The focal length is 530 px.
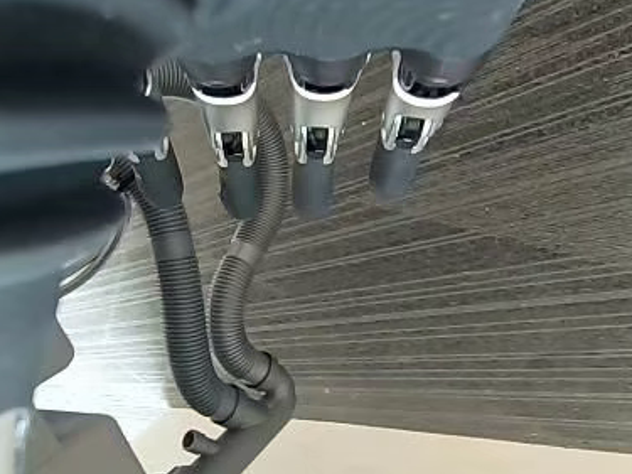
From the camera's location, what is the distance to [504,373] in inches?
34.24

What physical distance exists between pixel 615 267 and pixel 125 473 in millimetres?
669

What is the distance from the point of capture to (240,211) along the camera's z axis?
0.201 metres

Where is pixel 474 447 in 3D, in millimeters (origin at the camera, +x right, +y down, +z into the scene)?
(257, 345, 867)

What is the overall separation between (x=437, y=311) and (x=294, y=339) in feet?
1.139

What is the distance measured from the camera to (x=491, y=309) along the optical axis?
83.2 centimetres

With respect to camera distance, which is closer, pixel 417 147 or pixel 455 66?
pixel 455 66

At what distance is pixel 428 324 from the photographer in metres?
0.906

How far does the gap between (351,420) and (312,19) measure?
3.645 ft

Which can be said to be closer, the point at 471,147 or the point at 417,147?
the point at 417,147

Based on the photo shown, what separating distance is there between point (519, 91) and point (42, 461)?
2.127 ft

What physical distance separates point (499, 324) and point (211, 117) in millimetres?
767

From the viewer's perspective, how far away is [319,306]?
3.358ft

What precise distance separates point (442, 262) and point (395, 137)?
2.273 feet

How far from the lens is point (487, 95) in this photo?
704 mm

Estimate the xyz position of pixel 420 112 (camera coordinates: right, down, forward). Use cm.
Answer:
(2.9, -3.5, 16.0)

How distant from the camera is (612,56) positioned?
620mm

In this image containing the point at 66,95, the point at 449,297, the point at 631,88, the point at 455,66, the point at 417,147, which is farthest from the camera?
the point at 449,297

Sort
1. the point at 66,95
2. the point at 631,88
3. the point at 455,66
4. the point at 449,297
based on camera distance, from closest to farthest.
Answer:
the point at 66,95, the point at 455,66, the point at 631,88, the point at 449,297

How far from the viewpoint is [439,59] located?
12.3 centimetres

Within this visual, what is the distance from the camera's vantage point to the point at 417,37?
0.105 meters

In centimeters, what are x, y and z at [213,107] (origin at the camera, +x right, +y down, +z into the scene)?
(-2.9, -3.5, 14.8)

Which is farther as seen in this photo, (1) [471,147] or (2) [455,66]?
(1) [471,147]
